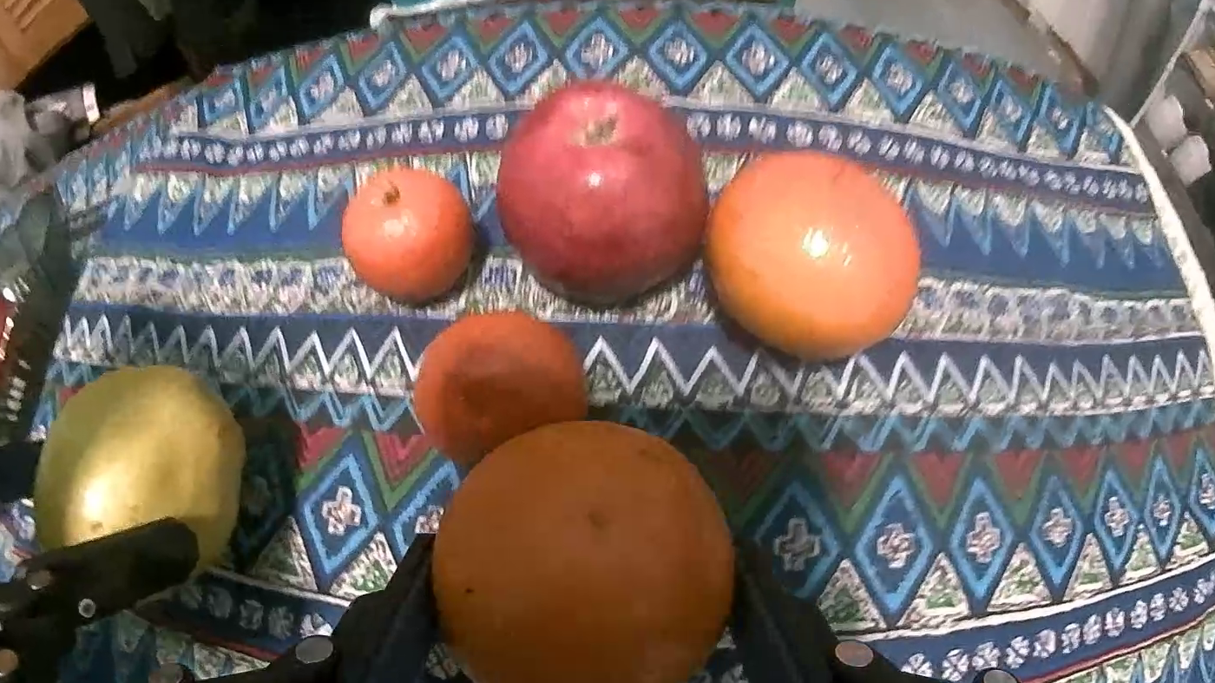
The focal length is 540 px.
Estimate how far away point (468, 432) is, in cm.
13.3
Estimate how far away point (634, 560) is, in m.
0.09
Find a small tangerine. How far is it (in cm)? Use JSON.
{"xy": [497, 381], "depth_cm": 13.1}
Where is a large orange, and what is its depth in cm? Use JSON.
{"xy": [584, 572], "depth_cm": 8.7}
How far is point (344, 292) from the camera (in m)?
0.19
